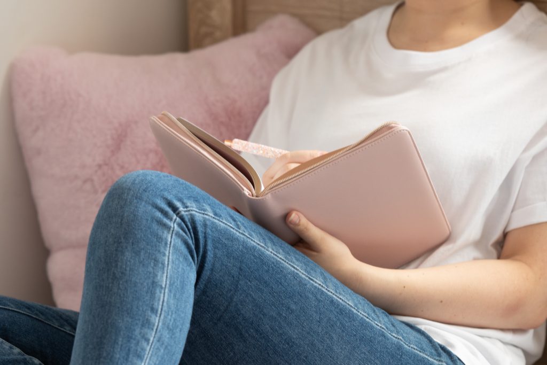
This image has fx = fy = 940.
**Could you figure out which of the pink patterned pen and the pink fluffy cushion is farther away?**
the pink fluffy cushion

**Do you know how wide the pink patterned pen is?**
approx. 12mm

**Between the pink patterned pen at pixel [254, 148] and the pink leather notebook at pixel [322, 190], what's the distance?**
approx. 123mm

